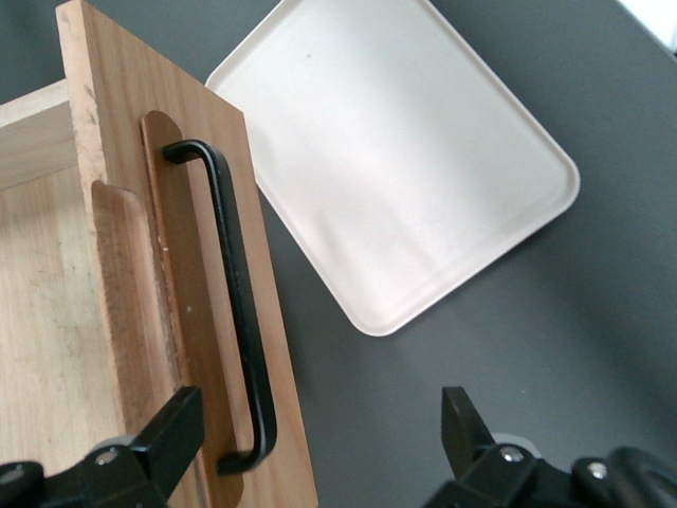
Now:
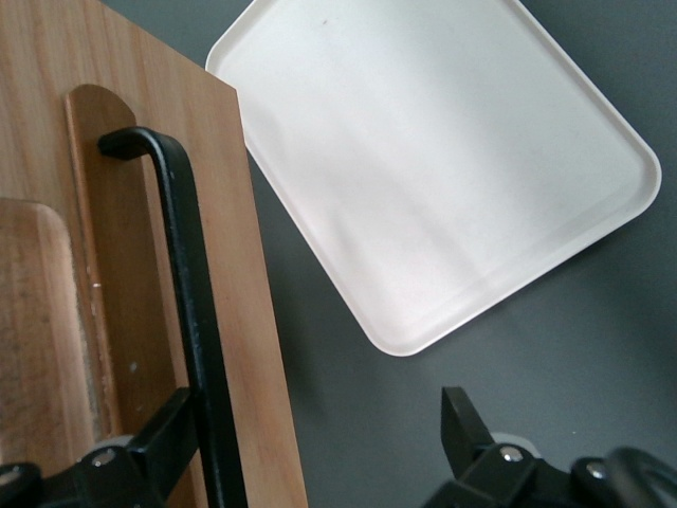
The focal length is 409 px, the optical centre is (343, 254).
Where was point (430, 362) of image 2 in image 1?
[403, 341]
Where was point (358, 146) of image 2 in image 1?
[338, 159]
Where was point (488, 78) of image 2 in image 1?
[444, 103]
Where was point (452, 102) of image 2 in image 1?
[416, 122]
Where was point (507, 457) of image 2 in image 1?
on the gripper
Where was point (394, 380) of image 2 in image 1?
[373, 358]
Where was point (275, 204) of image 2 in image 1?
[267, 210]
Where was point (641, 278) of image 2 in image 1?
[569, 262]
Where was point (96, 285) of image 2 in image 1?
[165, 249]
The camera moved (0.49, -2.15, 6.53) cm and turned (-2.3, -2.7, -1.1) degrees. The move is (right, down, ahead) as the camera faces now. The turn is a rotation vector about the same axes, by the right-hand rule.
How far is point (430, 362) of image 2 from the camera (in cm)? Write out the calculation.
In image 1: (403, 341)
Lens distortion: small
Corrected for the turn = (403, 341) rotated by (2.3, 2.7, 1.1) degrees = (421, 326)
Shift in y = 326 − 362 = -36 px
Pixels from centre = 326 − 254 = 72 px
Depth = (focal length × move down − pixels from centre × move ahead) / shift = (409 × (-2.15) − 72 × 6.53) / (-36) = (-879.35 − 470.16) / (-36) = -1349.51 / (-36) = 37.5 cm
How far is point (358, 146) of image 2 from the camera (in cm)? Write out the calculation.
In image 1: (338, 159)
Lens distortion: small
Corrected for the turn = (338, 159) rotated by (2.3, 2.7, 1.1) degrees = (359, 142)
Shift in y = 142 − 146 = -4 px, too small to triangulate
Estimated depth ≈ 38.9 cm
